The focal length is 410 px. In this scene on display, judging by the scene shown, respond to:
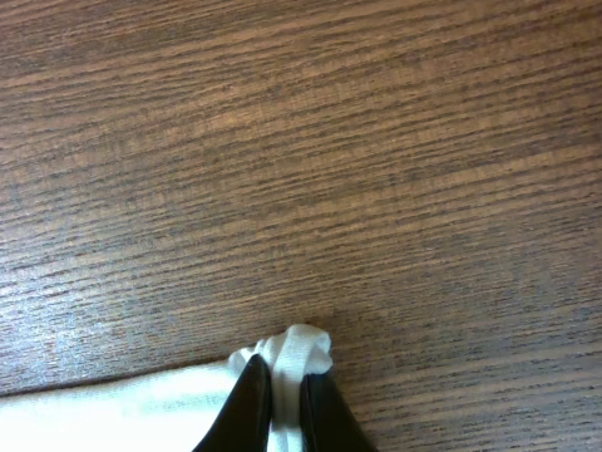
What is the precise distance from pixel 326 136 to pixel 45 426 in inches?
4.27

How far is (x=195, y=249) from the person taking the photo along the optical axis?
0.348ft

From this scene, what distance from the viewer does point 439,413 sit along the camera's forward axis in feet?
0.326

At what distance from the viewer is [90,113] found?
0.361 feet

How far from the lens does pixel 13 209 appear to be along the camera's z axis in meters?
0.111

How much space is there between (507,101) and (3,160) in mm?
136

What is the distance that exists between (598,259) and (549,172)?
2.3cm

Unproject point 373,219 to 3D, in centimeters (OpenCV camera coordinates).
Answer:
(1.8, -0.2, 10.2)

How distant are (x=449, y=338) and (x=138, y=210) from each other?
0.283 feet

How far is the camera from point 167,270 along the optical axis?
0.107 metres

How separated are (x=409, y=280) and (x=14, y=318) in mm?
107

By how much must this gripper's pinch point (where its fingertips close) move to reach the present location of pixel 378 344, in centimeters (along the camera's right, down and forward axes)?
(2.1, -0.5, 0.7)

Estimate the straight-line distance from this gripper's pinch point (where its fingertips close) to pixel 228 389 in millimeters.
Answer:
20

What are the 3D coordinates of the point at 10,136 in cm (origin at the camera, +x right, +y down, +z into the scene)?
(-8.2, -2.5, 11.2)

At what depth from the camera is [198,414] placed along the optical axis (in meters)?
0.104

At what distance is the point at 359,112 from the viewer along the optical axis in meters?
0.103

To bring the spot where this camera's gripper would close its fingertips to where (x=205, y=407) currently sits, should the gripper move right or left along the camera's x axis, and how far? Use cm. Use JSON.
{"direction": "left", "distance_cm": 2.2}

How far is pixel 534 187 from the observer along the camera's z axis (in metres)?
0.099

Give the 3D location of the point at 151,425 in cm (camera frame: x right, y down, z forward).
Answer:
(-3.9, 5.2, 10.6)

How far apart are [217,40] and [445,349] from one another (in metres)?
0.098

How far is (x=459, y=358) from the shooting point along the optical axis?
0.100 metres
